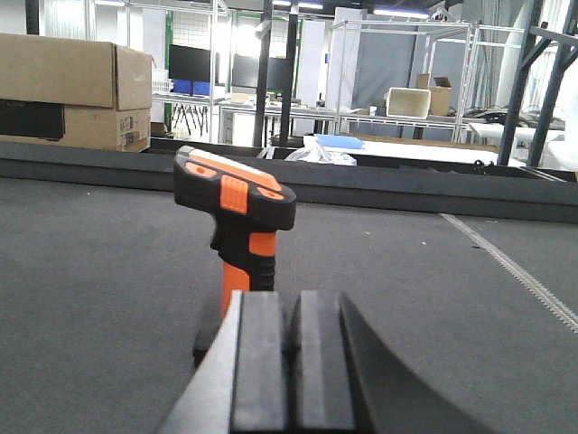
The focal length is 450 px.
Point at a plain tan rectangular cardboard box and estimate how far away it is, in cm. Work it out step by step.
Position in the image: (93, 127)
Edges: (74, 145), (76, 106)
Size in pixels = √((76 - 74)² + (145 - 106)²) = 39 px
Real size ≈ 8.5 cm
Depth = focal length × real size / size in pixels = 450 × 8.5 / 39 = 98.1 cm
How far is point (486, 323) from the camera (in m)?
0.51
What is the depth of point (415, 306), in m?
0.54
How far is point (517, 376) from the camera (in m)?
0.42
